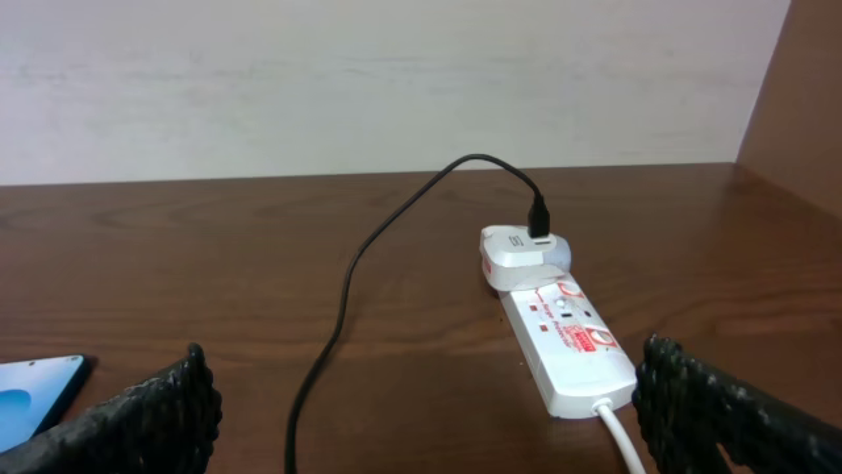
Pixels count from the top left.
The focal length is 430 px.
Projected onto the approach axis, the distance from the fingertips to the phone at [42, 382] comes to 146 millimetres.
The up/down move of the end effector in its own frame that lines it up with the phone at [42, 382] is 139 millimetres down.
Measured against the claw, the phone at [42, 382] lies left.
